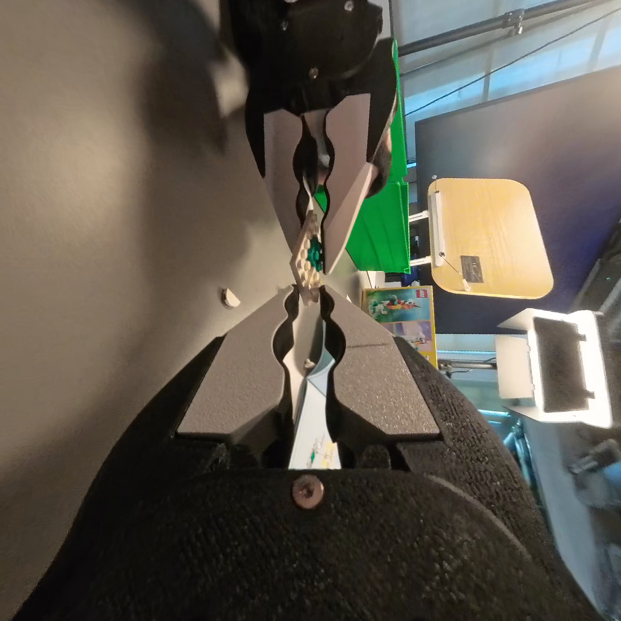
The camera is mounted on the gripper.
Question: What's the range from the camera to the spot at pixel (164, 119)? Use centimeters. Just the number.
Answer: 13.7

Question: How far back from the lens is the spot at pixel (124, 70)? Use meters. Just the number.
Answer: 0.118

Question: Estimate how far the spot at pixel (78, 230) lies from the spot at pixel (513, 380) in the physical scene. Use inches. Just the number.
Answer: 36.2

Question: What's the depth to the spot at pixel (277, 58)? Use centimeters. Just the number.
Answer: 15.8

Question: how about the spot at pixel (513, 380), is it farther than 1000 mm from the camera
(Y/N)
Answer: N

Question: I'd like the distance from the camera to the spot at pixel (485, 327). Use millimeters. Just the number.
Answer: 2054

